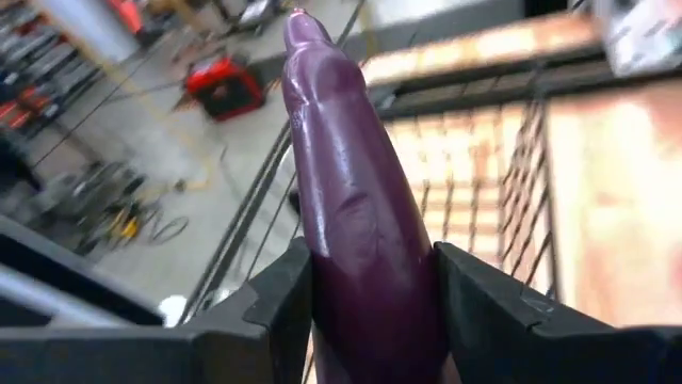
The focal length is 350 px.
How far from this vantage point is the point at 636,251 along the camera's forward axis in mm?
259

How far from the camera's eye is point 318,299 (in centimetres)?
9.2

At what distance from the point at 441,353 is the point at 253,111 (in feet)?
8.77

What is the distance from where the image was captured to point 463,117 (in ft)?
1.38

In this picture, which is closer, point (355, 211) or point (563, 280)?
point (355, 211)

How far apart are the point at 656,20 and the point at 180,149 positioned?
280.3 centimetres

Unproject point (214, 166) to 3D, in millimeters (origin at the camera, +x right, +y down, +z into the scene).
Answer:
(-862, -188, 2298)

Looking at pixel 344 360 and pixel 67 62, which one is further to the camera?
pixel 67 62

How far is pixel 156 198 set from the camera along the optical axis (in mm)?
2339

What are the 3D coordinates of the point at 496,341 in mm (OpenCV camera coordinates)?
(31, 29, 69)

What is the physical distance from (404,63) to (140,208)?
2363 millimetres

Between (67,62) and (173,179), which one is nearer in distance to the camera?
(173,179)

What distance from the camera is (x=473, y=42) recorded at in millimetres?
507

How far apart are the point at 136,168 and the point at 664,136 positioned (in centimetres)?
316.3

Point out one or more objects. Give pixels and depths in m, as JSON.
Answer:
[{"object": "purple eggplant", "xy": [357, 203], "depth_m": 0.092}]

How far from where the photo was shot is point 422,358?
0.285 ft

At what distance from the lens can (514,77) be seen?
41.2cm

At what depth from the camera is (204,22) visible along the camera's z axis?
12.800 feet
